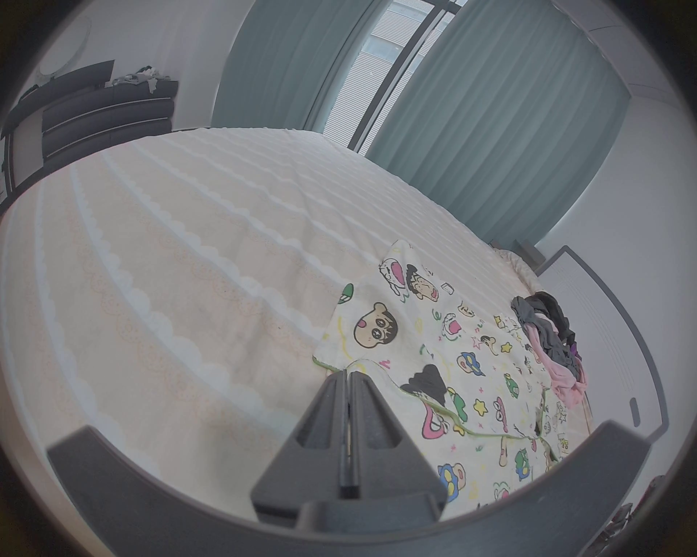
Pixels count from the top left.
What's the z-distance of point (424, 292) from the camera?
approx. 24 centimetres
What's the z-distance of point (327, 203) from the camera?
approx. 34 centimetres
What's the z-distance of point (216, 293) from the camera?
approx. 14 centimetres
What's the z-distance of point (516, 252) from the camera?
approx. 140 centimetres
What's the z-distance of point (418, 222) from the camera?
approx. 56 centimetres
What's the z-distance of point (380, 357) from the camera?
approx. 15 centimetres
